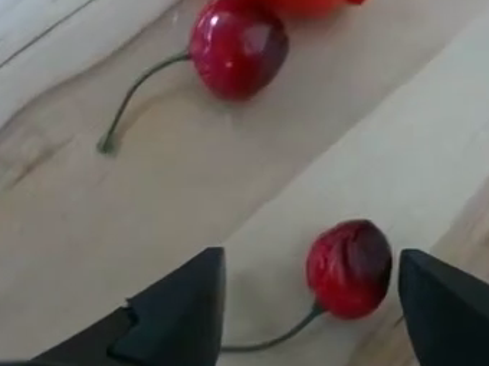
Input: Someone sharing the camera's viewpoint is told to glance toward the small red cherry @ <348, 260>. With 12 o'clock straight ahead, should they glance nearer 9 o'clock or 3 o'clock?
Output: 3 o'clock
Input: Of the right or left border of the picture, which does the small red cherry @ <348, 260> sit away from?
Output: Left
